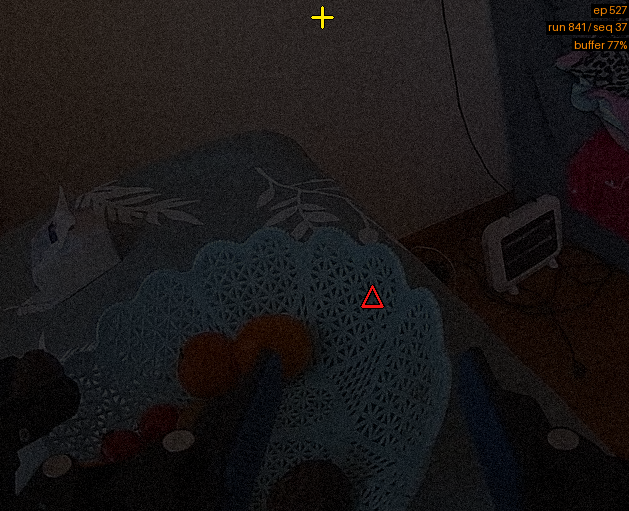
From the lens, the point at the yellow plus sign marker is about forty-four inches away.
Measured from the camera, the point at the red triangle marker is eight inches away.
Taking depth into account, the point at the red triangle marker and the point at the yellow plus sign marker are forty-five inches apart.
